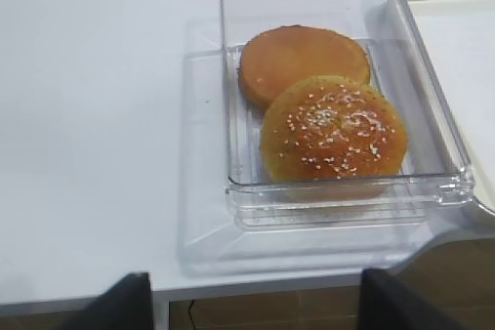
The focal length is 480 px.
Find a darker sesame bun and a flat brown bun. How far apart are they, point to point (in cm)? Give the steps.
Darker sesame bun: pixel (334, 130), depth ≈ 27.4 cm
Flat brown bun: pixel (304, 61), depth ≈ 35.0 cm
Offset in the image plane ≈ 6.3 cm
Depth offset = 35.0 − 27.4 = 7.6 cm
Distance = √(offset in the image plane² + depth offset²) = √(6.3² + 7.6²) = 9.9 cm
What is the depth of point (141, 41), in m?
0.407
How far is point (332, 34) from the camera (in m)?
0.369
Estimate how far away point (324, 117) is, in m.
0.279
